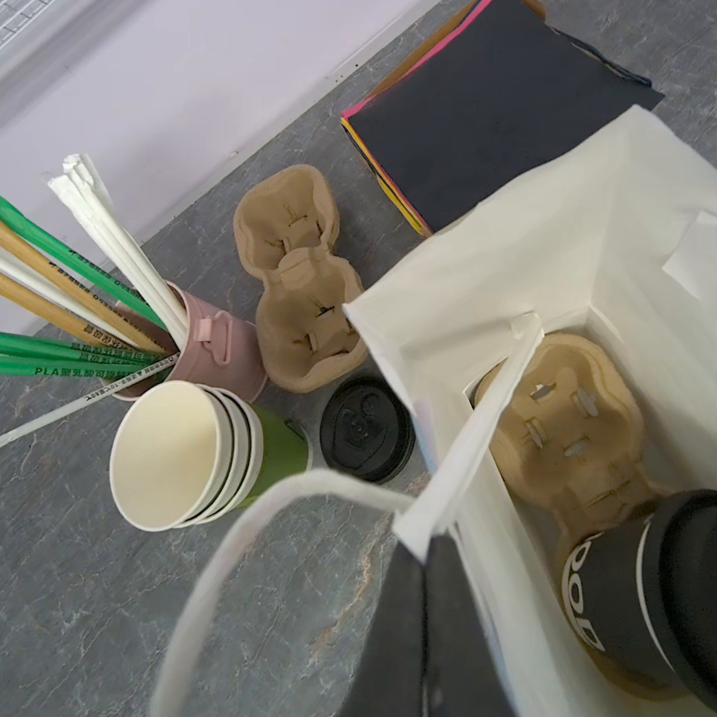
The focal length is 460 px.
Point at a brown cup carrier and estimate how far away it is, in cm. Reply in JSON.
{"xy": [569, 426], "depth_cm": 36.3}
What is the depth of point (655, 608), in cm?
20.5
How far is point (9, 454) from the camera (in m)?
0.537
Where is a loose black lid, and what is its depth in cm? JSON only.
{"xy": [365, 430], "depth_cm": 39.9}
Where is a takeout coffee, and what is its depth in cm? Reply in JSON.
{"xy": [696, 605], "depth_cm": 20.3}
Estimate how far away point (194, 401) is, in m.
0.326
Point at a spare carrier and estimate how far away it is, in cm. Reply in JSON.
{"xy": [305, 277], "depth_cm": 42.5}
